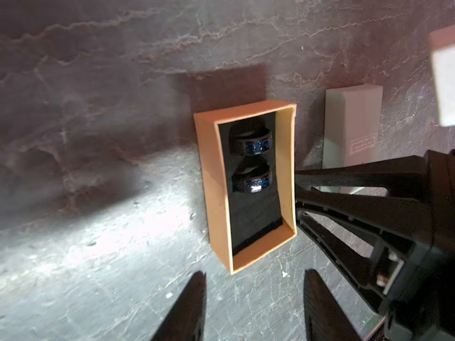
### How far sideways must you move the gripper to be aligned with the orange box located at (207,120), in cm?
It's 2.2cm left.

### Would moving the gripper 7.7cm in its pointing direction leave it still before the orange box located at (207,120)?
No

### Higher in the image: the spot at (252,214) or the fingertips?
The spot at (252,214) is higher in the image.

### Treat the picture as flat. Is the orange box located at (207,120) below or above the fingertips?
The orange box located at (207,120) appears above the fingertips in the picture.

